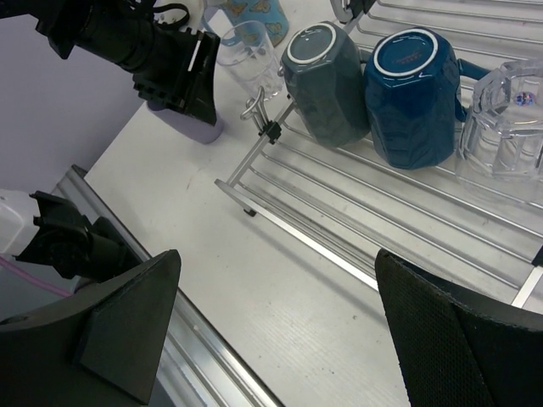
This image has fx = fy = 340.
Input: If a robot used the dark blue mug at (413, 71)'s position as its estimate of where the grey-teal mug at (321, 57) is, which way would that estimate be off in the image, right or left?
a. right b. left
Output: a. right
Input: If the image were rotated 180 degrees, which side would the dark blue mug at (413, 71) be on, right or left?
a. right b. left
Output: b. left
